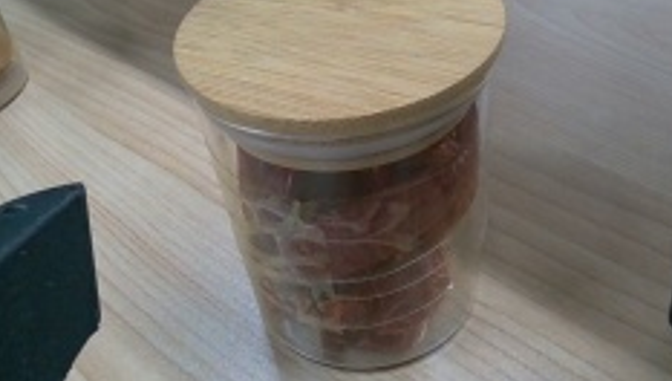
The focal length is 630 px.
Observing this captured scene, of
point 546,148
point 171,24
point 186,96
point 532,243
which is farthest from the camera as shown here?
point 171,24

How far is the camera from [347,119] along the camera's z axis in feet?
0.323

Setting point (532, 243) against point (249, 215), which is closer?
point (249, 215)

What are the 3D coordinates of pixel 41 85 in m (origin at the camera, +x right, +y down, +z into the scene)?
(-0.129, -0.046, 0.272)

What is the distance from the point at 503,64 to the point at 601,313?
0.379 ft

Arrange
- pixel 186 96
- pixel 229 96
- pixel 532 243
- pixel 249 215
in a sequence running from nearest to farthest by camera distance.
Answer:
pixel 229 96 < pixel 249 215 < pixel 532 243 < pixel 186 96

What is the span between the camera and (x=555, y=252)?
174mm

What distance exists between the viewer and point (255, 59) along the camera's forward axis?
0.369ft

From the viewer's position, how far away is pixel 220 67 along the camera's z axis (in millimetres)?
112

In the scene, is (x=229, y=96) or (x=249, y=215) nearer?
(x=229, y=96)

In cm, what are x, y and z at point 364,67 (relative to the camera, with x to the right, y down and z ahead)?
(0.5, -2.1, 10.7)

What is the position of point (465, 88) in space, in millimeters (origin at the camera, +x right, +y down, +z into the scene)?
(21, -17, 103)

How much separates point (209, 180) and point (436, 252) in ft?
0.342

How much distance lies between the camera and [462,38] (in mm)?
110

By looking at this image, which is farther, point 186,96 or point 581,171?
point 186,96

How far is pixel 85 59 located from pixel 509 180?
199mm

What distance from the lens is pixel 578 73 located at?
233 mm

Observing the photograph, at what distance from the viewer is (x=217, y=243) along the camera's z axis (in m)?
0.191

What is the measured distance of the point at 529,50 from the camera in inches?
9.77

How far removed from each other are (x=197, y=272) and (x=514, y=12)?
17.8 centimetres

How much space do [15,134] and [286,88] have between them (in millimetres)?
187

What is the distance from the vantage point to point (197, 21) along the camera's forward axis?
0.408ft

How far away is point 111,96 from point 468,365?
18.4cm
